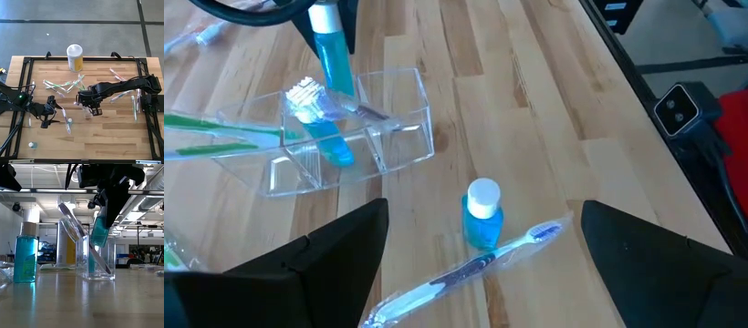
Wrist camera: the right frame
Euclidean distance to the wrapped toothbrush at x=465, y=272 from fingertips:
17.1 cm
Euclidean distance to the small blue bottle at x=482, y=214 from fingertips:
10.5 cm
